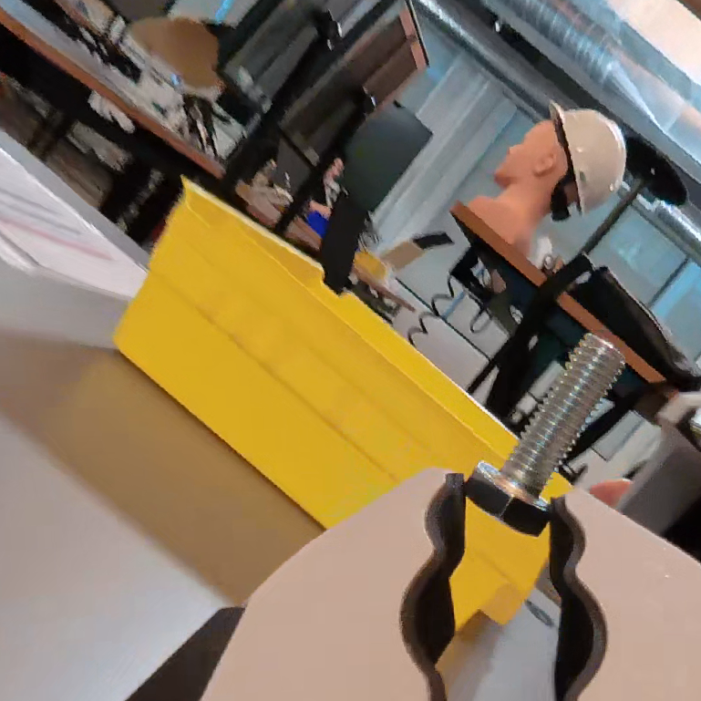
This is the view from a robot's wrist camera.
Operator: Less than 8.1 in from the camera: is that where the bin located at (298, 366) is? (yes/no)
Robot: No
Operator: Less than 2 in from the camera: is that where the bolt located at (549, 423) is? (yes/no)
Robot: No
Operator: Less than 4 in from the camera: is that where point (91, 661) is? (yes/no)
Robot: No
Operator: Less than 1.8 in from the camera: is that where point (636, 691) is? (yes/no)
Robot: No
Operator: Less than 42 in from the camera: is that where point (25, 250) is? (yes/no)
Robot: Yes
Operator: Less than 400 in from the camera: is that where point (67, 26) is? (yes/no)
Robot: Yes
